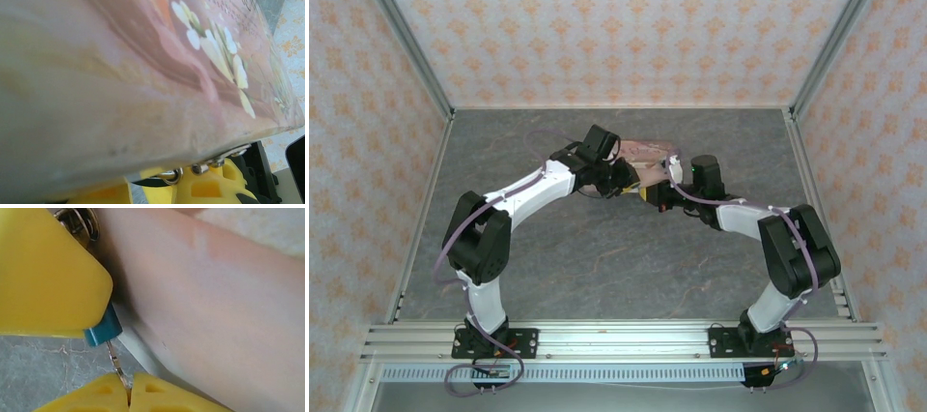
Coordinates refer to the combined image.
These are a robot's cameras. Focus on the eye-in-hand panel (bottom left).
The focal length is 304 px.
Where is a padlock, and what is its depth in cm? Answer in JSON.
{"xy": [103, 330], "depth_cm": 8.5}
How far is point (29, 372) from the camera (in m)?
0.297
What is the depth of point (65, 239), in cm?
7.1
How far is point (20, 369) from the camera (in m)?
0.307
